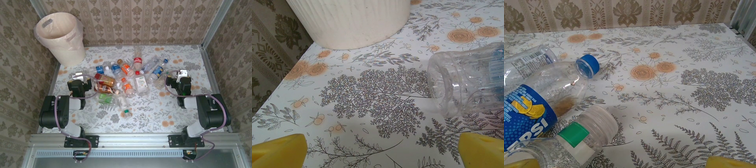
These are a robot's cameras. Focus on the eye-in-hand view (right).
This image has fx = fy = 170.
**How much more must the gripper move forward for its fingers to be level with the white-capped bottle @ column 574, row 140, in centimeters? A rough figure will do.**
The white-capped bottle @ column 574, row 140: 4 cm.

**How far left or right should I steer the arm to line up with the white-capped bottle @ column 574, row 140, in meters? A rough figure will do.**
My estimate is 0.04 m to the left.

